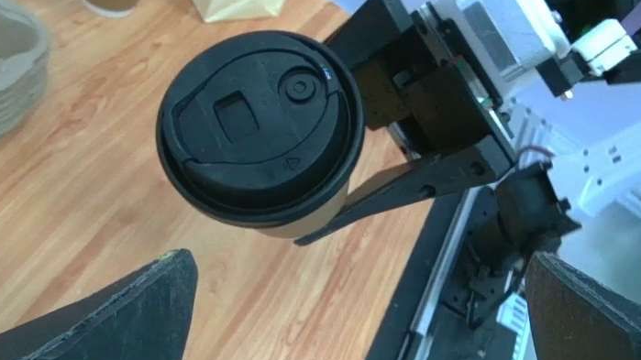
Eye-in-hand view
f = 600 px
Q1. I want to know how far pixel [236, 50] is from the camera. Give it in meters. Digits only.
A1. 0.255

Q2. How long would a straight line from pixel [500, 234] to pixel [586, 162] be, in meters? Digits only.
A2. 0.133

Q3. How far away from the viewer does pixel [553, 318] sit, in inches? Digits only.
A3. 5.0

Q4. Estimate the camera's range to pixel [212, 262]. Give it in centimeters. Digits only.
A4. 57.3

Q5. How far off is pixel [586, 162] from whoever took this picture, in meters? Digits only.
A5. 0.572

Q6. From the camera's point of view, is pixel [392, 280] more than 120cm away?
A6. No

